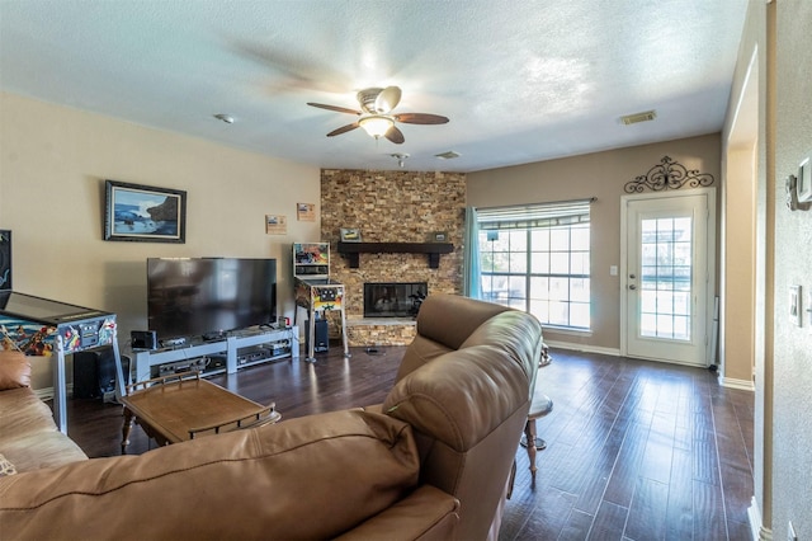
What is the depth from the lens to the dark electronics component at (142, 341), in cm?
351.0
